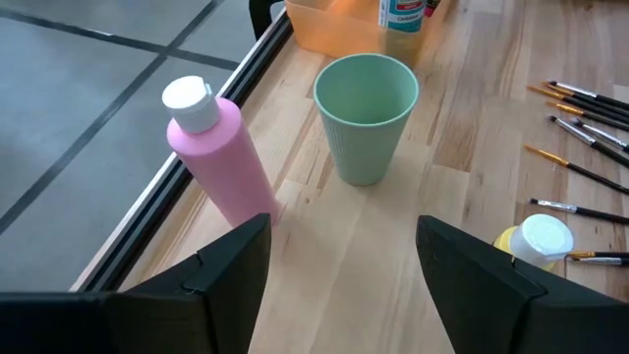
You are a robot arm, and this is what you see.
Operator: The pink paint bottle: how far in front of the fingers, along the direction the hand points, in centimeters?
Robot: 9.9
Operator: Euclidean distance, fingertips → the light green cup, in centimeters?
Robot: 21.4
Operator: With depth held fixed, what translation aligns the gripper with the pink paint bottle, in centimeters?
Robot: left 7.7 and up 0.9
